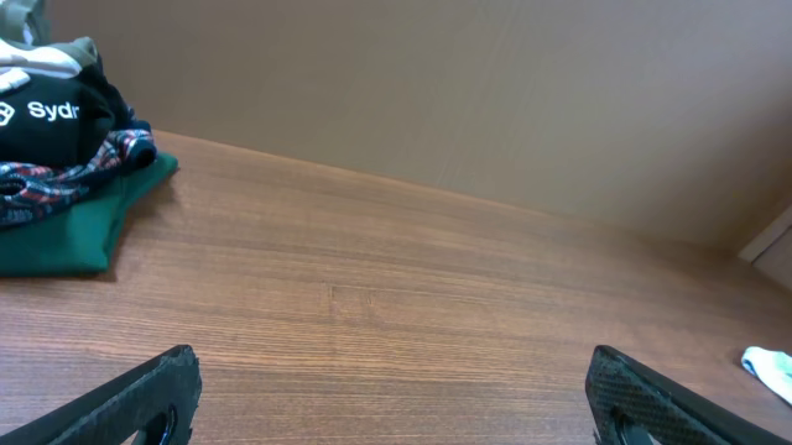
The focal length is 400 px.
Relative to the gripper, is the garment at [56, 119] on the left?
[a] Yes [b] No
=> a
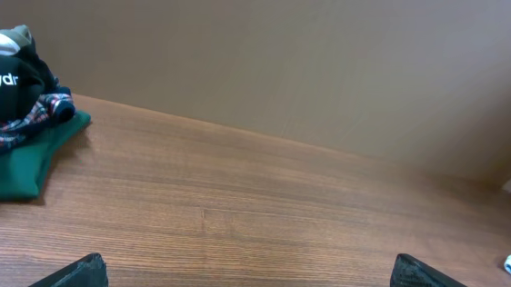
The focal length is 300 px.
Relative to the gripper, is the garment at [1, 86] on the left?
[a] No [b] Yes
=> b
